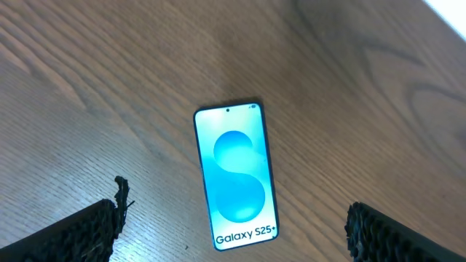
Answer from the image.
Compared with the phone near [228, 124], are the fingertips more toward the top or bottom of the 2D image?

Bottom.

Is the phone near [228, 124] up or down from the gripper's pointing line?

Down.

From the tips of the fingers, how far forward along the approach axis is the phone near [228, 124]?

Roughly 6.4 in.

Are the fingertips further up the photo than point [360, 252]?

Yes.

